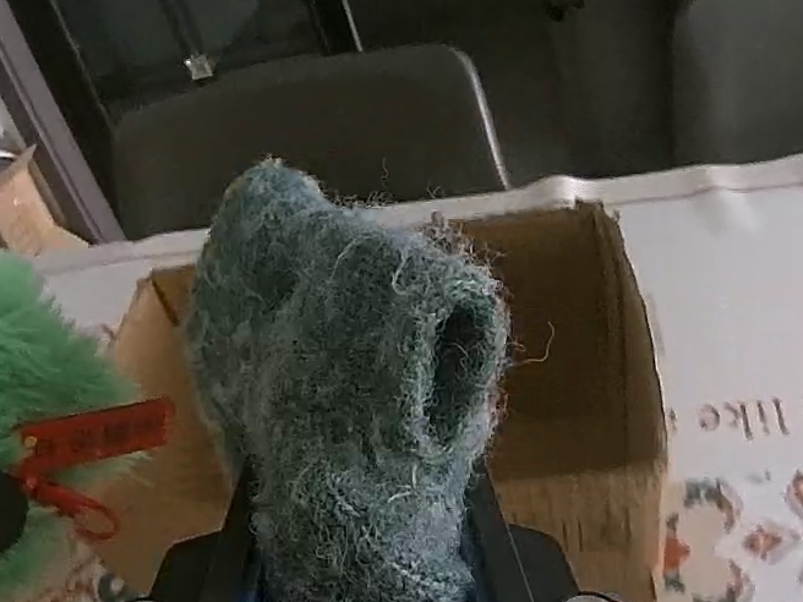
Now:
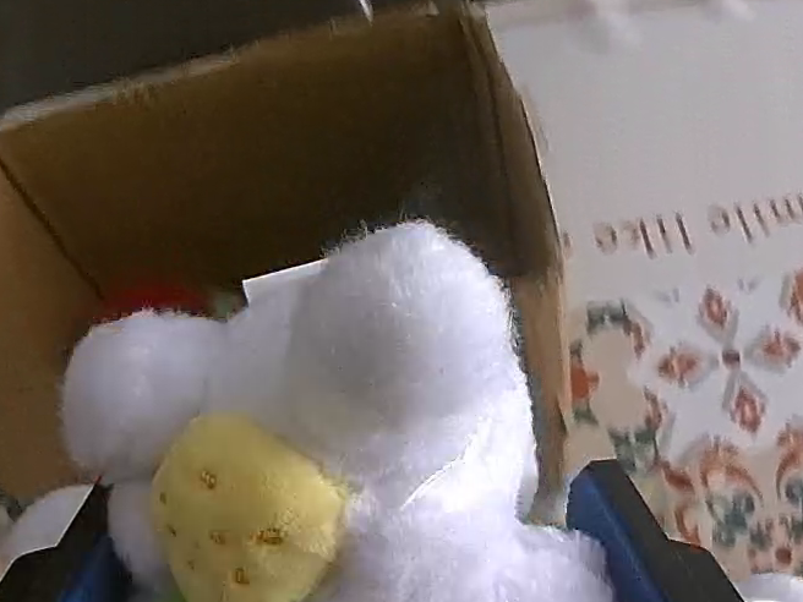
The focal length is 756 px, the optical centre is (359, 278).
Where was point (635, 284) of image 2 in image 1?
[732, 464]
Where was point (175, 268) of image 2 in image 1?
hidden
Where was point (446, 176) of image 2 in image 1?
[569, 356]
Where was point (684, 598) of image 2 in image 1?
on the gripper
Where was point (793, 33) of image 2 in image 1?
out of view
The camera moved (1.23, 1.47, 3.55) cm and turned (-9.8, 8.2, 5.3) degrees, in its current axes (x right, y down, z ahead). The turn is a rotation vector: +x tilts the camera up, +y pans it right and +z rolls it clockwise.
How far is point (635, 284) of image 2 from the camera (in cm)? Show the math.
In image 1: (732, 464)
Lens distortion: too large to triangulate
Depth ≈ 36.4 cm
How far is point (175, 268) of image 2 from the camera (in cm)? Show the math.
In image 1: hidden, so can't triangulate
Depth ≈ 38.9 cm
